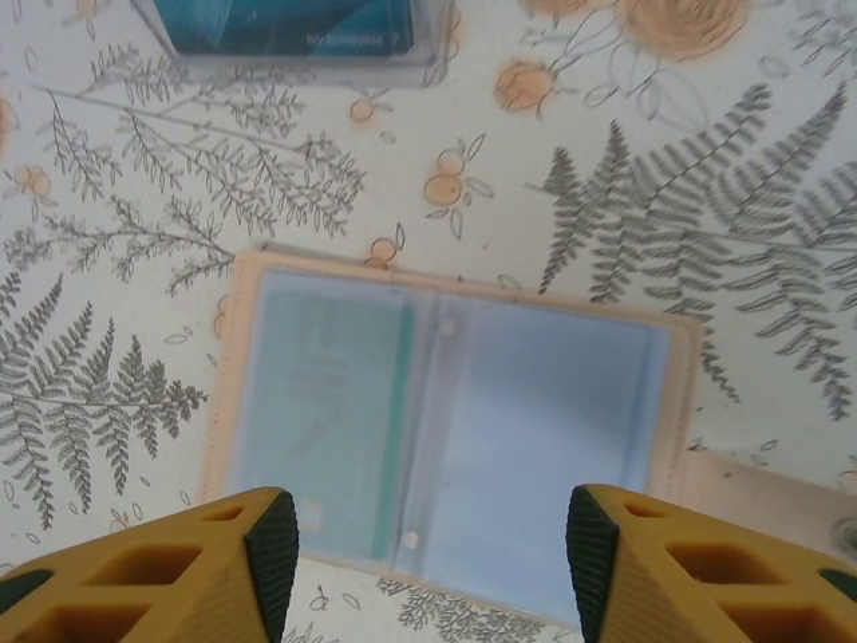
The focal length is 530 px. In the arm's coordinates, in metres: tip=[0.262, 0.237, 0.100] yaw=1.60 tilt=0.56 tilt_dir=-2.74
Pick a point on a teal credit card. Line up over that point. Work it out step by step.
Teal credit card: at (323, 405)
Where the gripper would land: (487, 439)
Error right in the picture ≈ -0.057 m
Error up in the picture ≈ 0.011 m
Picture right, in the arm's axes = (cos(yaw), sin(yaw)) = (cos(1.60), sin(1.60)) = (-0.029, 1.000)
Picture up, in the arm's axes = (-sin(yaw), cos(yaw)) = (-1.000, -0.029)
Move = error right * picture right + error up * picture up = -0.057 * (-0.029, 1.000) + 0.011 * (-1.000, -0.029) = (-0.009, -0.057) m
New position = tip + move = (0.262, 0.237) + (-0.009, -0.057) = (0.253, 0.180) m
Distance to move = sqrt((-0.009)^2 + (-0.057)^2) = 0.058 m
Lined up already (within 0.02 m)? 0.058 >= 0.02, so no
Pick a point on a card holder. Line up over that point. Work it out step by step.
Card holder: at (430, 415)
Where the gripper would land: (487, 439)
Error right in the picture ≈ -0.019 m
Error up in the picture ≈ 0.008 m
Picture right, in the arm's axes = (cos(yaw), sin(yaw)) = (cos(1.60), sin(1.60)) = (-0.029, 1.000)
Picture up, in the arm's axes = (-sin(yaw), cos(yaw)) = (-1.000, -0.029)
Move = error right * picture right + error up * picture up = -0.019 * (-0.029, 1.000) + 0.008 * (-1.000, -0.029) = (-0.007, -0.019) m
New position = tip + move = (0.262, 0.237) + (-0.007, -0.019) = (0.255, 0.218) m
Distance to move = sqrt((-0.007)^2 + (-0.019)^2) = 0.02025 m
Lined up already (within 0.02 m)? 0.02025 >= 0.02, so no
